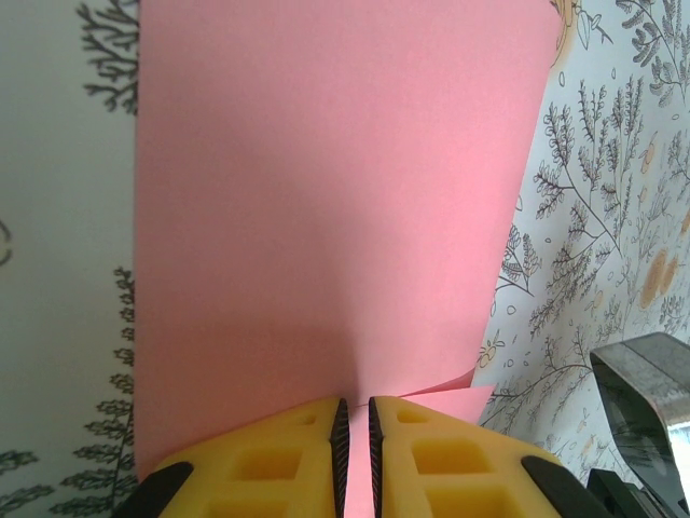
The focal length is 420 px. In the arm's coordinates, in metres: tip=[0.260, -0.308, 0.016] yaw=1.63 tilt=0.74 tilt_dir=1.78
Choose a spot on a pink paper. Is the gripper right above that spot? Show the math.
Pink paper: pixel (334, 146)
Spot straight below the gripper: (348, 407)
Offset right in the image ~ -0.003 m
Offset up in the image ~ 0.058 m
Image right, in the arm's axes = (cos(yaw), sin(yaw)) = (cos(1.63), sin(1.63)) = (-0.059, 0.998)
Image up, in the arm's axes = (-sin(yaw), cos(yaw)) = (-0.998, -0.059)
Move = offset right * image right + offset up * image up = -0.003 * (-0.059, 0.998) + 0.058 * (-0.998, -0.059) = (-0.058, -0.006) m
Target = tip + move = (0.260, -0.308) + (-0.058, -0.006) = (0.202, -0.314) m
Distance to move = sqrt((-0.058)**2 + (-0.006)**2) = 0.058 m
Lined up (within 0.02 m)? 0.058 >= 0.02, so no
